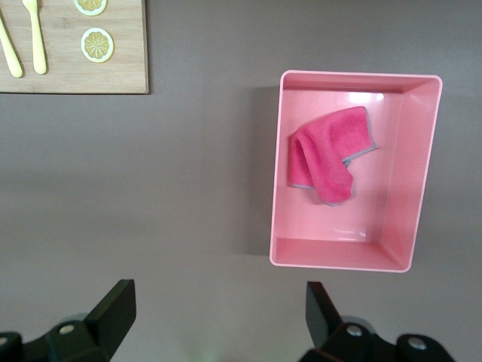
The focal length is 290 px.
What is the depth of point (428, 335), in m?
0.628
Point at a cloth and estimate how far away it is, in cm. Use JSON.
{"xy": [329, 154], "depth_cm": 52.2}
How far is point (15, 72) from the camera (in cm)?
54.0
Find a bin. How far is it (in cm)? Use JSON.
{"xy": [421, 165], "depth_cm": 47.3}
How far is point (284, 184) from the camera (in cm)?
58.1
